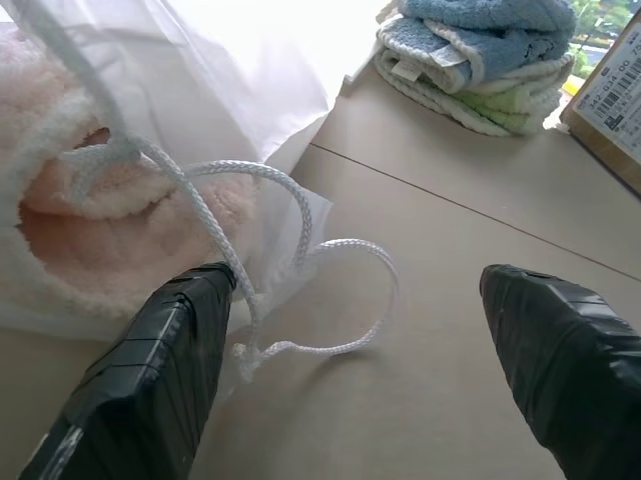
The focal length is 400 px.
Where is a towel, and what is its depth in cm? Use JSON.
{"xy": [466, 42], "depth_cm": 28.3}
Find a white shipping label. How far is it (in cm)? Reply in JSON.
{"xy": [608, 104], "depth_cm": 30.6}
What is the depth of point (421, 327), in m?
0.153
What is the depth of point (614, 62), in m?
0.303
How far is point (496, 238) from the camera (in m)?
0.209
